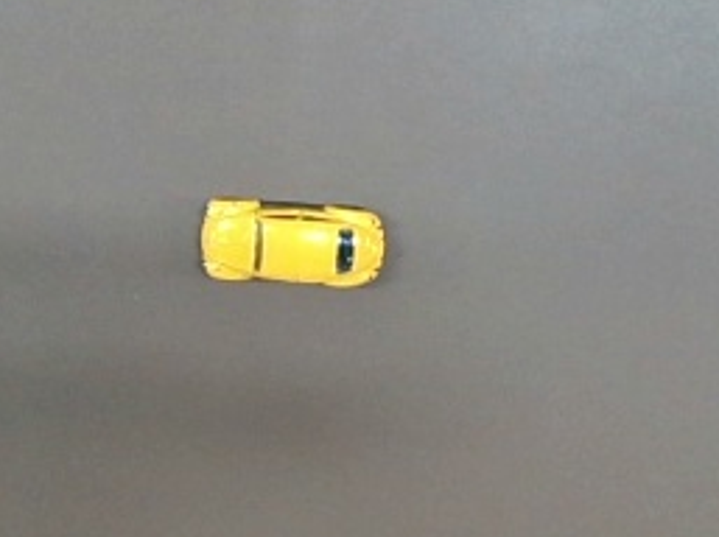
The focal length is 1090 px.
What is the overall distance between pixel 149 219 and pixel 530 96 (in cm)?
23.8

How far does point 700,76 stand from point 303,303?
26.9cm

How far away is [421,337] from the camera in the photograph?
0.656 metres

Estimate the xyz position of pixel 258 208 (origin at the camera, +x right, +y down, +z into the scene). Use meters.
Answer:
(-0.056, -0.034, 0.620)

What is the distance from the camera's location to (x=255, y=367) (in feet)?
2.198

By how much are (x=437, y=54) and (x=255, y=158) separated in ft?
0.404

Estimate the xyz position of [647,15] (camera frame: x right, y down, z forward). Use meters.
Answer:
(0.165, -0.145, 0.608)

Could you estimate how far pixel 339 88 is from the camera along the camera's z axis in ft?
2.087

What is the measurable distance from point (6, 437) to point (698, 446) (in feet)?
1.405

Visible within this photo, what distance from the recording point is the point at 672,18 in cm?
60.7

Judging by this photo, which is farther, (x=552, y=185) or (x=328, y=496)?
(x=328, y=496)

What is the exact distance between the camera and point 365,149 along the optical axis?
64.1 cm

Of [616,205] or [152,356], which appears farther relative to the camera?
[152,356]

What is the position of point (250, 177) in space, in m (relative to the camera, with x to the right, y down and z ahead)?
(-0.064, -0.054, 0.651)

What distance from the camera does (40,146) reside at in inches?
25.97

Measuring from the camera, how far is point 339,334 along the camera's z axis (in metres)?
0.661

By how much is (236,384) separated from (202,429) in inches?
1.42

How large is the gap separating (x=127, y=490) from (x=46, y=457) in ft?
0.180

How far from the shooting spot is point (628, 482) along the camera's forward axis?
2.148 feet

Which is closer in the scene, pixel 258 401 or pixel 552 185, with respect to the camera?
pixel 552 185

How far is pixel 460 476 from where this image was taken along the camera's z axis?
2.185ft
